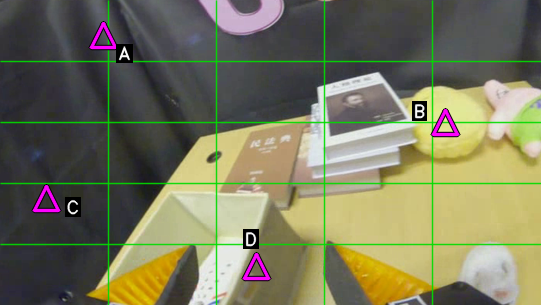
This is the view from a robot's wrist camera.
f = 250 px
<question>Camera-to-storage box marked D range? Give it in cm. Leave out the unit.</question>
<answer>25.0</answer>
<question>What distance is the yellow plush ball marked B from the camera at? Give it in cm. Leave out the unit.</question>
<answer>37.3</answer>
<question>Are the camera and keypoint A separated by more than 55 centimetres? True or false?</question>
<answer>True</answer>
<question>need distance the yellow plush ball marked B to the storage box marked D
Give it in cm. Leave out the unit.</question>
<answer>40.6</answer>
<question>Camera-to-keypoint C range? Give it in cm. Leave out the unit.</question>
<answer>54.6</answer>
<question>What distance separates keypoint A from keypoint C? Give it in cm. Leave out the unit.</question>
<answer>69.9</answer>
